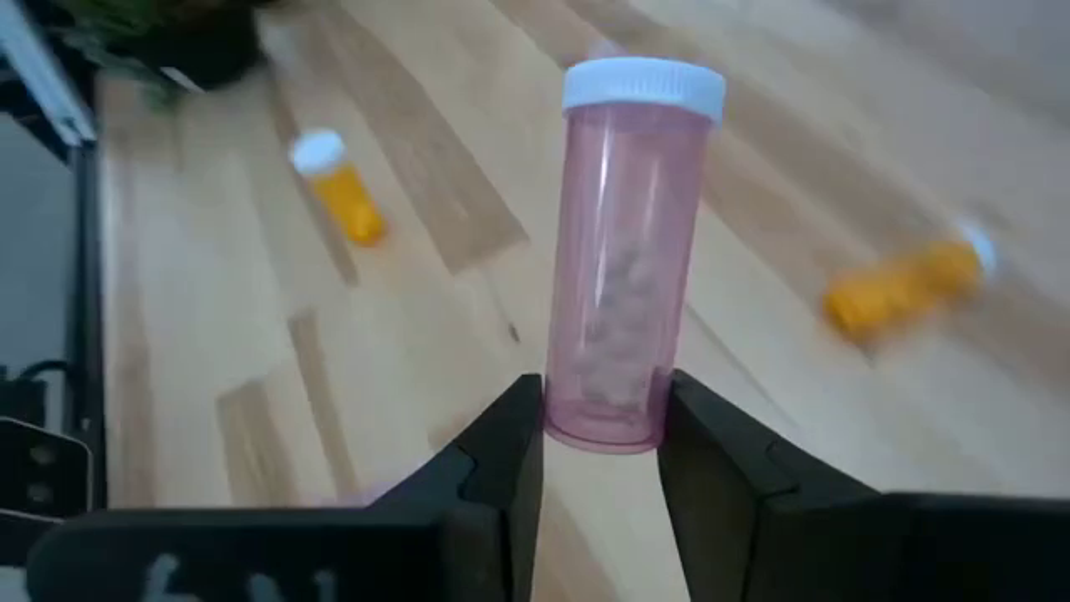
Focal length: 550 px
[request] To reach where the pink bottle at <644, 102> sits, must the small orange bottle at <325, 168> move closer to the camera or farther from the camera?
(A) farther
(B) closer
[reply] B
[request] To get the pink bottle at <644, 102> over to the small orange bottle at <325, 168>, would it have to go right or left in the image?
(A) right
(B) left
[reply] B
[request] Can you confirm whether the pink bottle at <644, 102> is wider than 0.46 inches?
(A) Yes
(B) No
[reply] A
